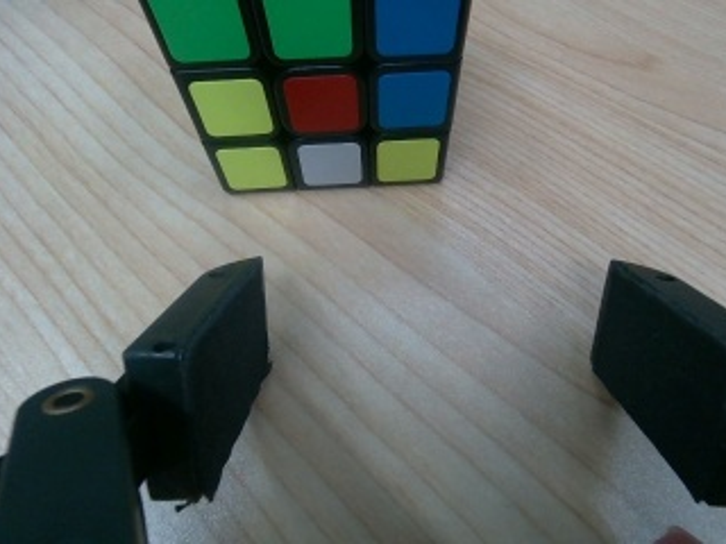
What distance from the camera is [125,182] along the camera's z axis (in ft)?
0.427

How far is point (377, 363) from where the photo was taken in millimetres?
104

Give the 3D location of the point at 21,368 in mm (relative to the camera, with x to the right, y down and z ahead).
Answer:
(-72, 20, 107)

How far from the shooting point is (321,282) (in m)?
0.114

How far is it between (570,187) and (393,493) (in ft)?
0.280

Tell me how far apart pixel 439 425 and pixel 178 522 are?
0.051m

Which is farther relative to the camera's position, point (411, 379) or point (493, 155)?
point (493, 155)

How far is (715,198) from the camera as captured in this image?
0.396 ft

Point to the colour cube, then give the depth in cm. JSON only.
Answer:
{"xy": [316, 87], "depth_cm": 8.7}

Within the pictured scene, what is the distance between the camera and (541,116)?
0.446 feet

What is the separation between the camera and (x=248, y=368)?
0.082 metres

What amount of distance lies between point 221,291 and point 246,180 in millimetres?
49

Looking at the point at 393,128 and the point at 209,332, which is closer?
the point at 209,332

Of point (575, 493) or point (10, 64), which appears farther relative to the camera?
point (10, 64)

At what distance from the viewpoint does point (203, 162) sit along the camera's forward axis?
0.435 feet

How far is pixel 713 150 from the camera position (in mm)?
128

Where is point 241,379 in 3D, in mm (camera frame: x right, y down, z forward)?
(-19, 17, 79)

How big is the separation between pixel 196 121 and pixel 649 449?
0.107 m
